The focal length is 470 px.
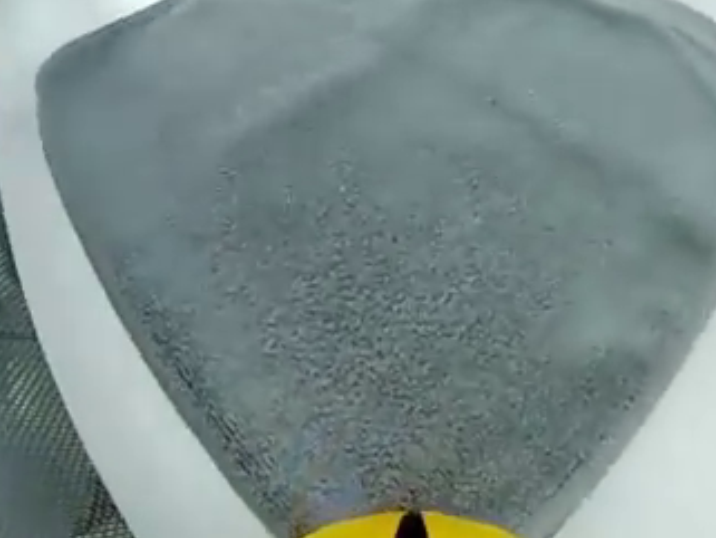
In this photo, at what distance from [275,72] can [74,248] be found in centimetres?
12.2

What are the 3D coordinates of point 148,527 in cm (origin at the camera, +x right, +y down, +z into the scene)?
(-6.7, 7.8, 11.9)

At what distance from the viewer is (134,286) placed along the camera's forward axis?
161 mm

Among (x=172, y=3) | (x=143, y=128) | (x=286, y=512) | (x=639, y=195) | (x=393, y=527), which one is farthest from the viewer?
(x=172, y=3)

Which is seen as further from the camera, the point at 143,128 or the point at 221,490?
the point at 143,128

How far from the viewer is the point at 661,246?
147mm

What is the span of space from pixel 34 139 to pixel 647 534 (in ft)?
1.11

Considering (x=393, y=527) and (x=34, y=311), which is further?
(x=34, y=311)

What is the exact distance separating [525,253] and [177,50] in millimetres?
220

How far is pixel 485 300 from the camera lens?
0.14m

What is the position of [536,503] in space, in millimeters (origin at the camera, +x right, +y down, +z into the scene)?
(49, 64, 112)

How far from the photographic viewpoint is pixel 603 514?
0.354ft

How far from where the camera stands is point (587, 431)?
120 mm

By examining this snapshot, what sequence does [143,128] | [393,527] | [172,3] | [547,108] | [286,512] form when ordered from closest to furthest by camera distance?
[393,527], [286,512], [547,108], [143,128], [172,3]

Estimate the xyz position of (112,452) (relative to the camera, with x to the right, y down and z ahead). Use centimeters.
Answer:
(-8.2, 5.8, 13.2)

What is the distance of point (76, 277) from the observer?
16.8 centimetres

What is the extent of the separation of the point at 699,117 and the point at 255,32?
0.24 m

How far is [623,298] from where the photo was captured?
0.14m

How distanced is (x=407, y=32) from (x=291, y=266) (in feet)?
0.47

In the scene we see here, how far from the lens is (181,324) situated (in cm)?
15.2

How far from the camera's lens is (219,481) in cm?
12.5

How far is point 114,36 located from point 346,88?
7.67 inches

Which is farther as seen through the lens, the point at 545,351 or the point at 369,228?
the point at 369,228
